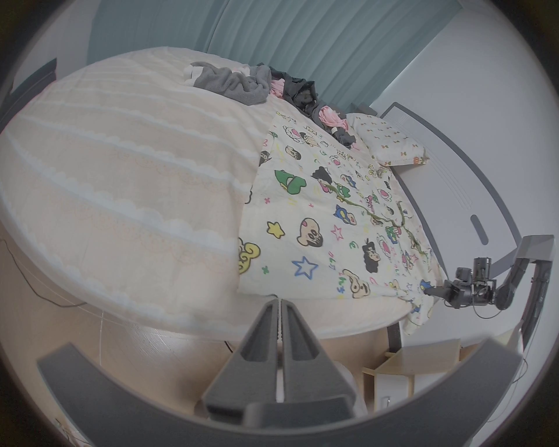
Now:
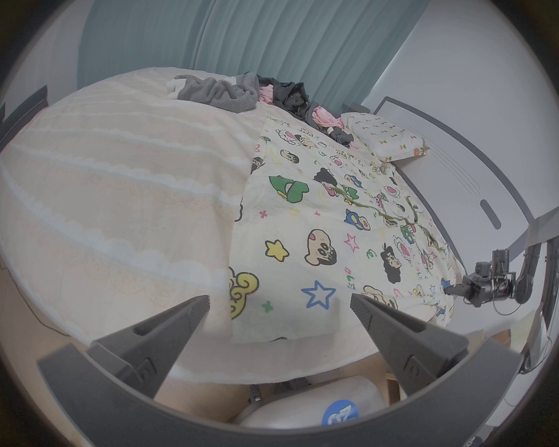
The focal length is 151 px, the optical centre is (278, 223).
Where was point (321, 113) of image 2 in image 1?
[327, 112]
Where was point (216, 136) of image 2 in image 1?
[230, 128]
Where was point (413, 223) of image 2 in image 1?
[400, 225]
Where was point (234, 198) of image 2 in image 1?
[244, 185]
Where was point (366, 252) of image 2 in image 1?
[349, 243]
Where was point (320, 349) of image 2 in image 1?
[302, 311]
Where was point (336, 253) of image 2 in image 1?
[323, 239]
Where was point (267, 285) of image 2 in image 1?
[266, 254]
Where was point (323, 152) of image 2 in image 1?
[324, 152]
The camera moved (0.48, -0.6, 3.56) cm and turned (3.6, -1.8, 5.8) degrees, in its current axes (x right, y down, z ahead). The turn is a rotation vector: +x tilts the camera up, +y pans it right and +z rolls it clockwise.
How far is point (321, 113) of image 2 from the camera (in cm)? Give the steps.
In image 1: (327, 112)
Lens distortion: too large to triangulate
Depth by eye ≈ 44.4 cm
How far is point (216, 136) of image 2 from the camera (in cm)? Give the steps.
In image 1: (230, 128)
Lens distortion: too large to triangulate
Depth by eye ≈ 20.7 cm
